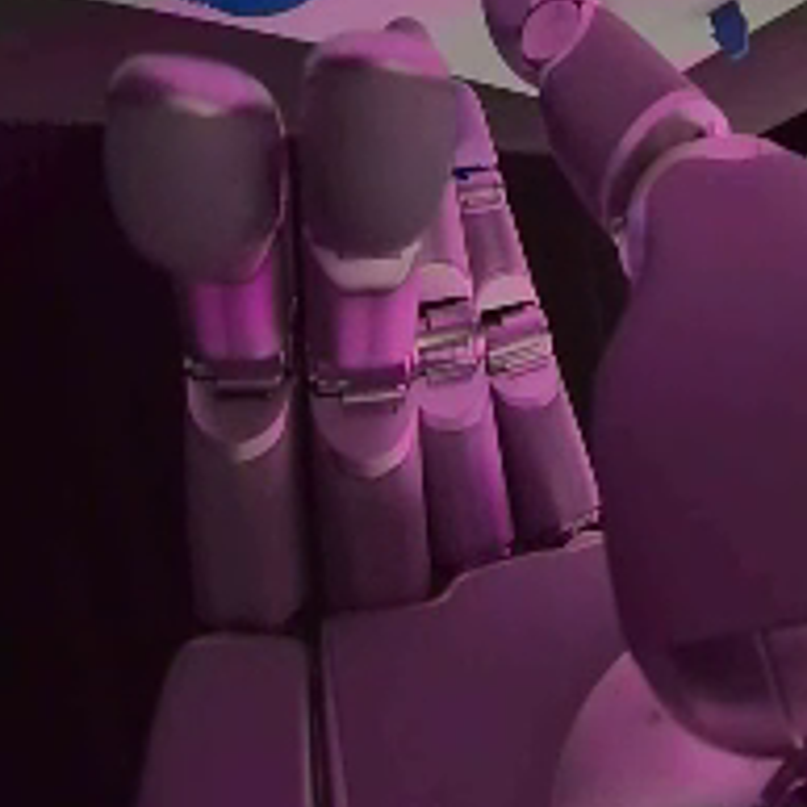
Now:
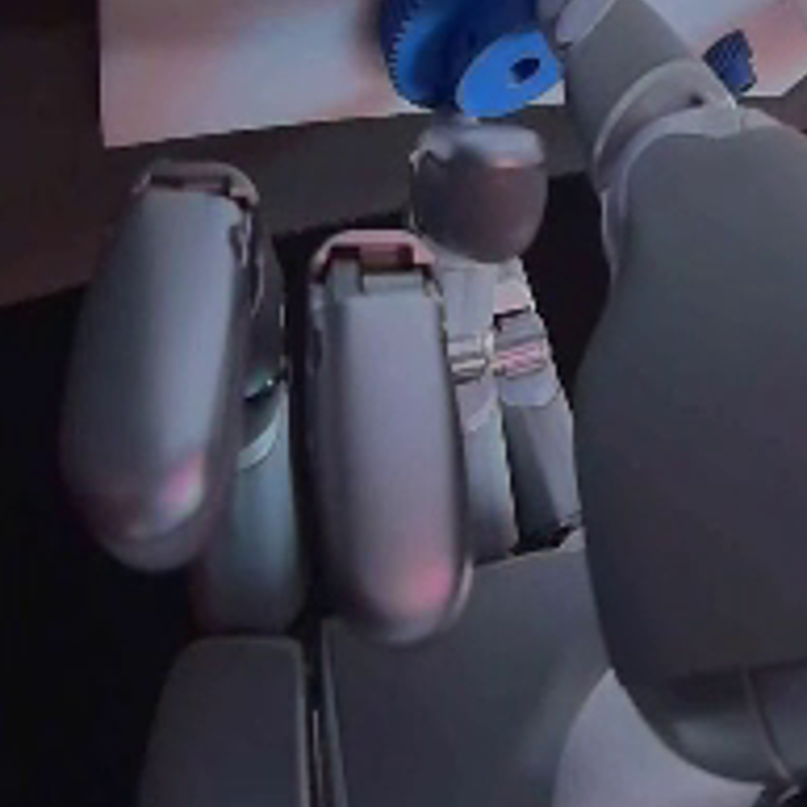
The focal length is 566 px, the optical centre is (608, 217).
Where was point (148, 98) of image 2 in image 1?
out of view
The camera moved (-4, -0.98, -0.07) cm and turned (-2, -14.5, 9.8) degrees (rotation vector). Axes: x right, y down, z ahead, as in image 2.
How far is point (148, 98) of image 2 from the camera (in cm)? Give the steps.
Match in image 1: out of view, so can't triangulate
Depth ≈ 10.0 cm
